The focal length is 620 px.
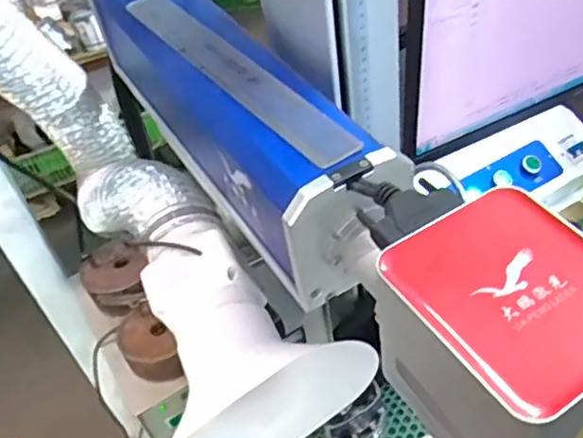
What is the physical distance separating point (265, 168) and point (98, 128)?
1.442 feet

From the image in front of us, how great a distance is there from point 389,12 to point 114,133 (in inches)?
16.98

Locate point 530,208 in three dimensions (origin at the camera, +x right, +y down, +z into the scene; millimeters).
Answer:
(130, -6, 325)

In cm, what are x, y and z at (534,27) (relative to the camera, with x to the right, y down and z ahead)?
(50.4, -39.8, 123.9)

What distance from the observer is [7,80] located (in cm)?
68.7

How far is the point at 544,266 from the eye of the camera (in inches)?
11.69

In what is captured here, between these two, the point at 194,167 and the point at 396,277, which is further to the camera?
the point at 194,167

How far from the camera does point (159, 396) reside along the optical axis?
615 mm

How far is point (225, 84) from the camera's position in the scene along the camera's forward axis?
0.48 metres

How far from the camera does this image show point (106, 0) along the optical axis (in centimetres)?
62.8

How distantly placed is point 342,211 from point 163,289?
20.0 centimetres

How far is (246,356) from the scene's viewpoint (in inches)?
19.08

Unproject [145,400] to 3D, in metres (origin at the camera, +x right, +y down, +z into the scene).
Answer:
(-0.137, 0.174, 0.619)

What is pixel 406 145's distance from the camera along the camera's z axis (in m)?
0.62

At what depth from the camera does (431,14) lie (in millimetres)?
523

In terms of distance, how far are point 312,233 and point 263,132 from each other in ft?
0.27

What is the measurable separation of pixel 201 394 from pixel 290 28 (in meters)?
0.32

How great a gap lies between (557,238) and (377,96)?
290 mm

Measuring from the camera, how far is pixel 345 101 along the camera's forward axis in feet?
1.81

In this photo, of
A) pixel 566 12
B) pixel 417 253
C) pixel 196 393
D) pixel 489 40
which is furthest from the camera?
pixel 489 40

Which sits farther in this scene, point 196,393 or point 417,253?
point 196,393

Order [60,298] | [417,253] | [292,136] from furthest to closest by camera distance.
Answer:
[60,298]
[292,136]
[417,253]

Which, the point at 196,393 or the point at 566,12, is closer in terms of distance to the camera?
the point at 196,393
